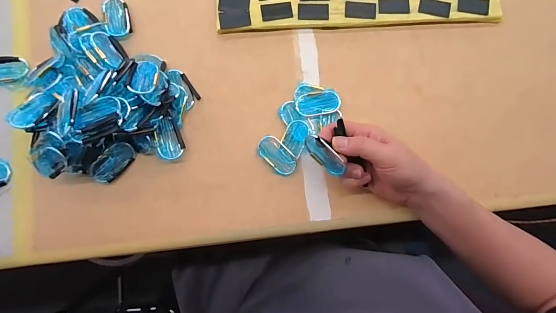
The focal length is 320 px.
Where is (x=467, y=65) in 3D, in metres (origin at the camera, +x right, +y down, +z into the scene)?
(0.262, -0.126, 0.448)

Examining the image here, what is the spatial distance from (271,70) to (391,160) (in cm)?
20.4

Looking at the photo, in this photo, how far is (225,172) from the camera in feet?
1.41

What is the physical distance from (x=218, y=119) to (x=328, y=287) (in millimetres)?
249

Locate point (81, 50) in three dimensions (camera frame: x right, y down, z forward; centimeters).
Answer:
(-25.3, -13.6, 41.7)

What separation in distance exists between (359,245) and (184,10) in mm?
442

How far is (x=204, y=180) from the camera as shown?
42.4 centimetres

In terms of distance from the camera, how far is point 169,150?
0.41 metres

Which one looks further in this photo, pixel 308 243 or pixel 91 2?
pixel 308 243

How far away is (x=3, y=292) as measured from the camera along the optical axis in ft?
4.52

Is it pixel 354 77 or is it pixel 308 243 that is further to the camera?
pixel 308 243

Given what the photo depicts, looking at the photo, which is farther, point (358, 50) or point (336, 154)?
point (358, 50)

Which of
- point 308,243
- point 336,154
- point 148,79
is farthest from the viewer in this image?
point 308,243

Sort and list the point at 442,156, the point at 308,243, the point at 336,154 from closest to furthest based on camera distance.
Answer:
the point at 336,154, the point at 442,156, the point at 308,243

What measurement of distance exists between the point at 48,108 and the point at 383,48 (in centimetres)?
42.7

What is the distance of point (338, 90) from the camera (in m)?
0.44

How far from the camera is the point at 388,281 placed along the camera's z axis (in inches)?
12.97

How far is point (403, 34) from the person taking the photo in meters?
0.45

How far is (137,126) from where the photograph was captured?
386 millimetres

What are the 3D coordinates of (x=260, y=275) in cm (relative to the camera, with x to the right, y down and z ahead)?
(-2.9, 19.2, 52.7)

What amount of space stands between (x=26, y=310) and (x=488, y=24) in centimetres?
196.9

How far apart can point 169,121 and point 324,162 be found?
8.07 inches

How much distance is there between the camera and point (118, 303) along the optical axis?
2.140 feet
